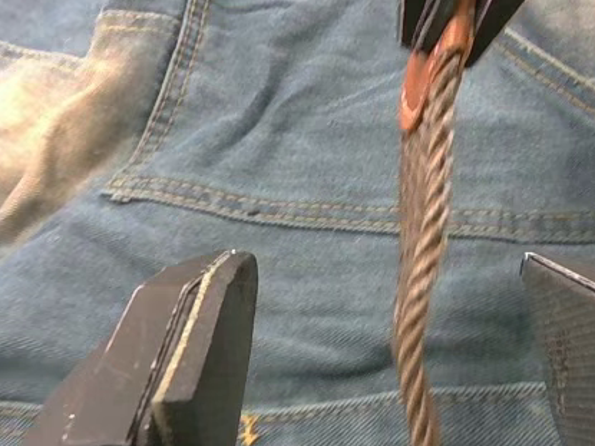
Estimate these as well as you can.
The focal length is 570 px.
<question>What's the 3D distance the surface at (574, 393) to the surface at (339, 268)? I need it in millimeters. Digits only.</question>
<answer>113</answer>
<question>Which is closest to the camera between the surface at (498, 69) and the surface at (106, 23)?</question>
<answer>surface at (498, 69)</answer>
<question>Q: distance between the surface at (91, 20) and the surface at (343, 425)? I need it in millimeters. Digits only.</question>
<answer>267</answer>
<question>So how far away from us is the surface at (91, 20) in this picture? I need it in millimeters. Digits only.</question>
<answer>325</answer>
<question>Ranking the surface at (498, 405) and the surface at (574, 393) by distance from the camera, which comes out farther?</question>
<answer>surface at (498, 405)</answer>
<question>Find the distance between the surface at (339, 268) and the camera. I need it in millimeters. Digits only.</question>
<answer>192</answer>
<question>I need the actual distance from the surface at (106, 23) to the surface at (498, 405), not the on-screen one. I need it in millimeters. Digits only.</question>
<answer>250</answer>
